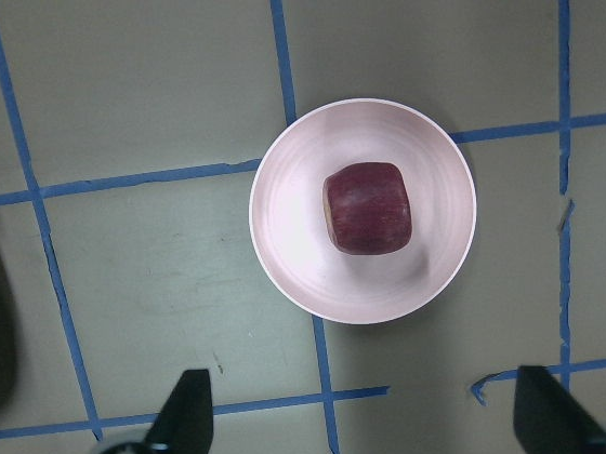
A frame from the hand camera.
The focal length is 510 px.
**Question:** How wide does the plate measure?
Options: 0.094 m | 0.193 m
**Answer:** 0.193 m

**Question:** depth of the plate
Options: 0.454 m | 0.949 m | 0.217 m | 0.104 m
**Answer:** 0.454 m

